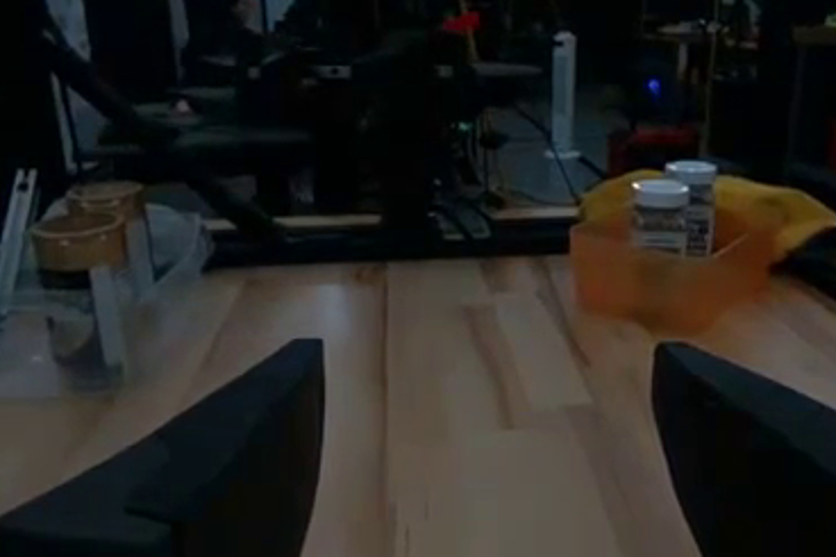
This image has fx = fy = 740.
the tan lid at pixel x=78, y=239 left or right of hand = left
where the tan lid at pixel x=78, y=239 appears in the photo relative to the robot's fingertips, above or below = above
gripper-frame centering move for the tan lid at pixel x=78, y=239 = left: 24.1 cm; down: 11.1 cm
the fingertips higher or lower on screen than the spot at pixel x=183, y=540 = higher
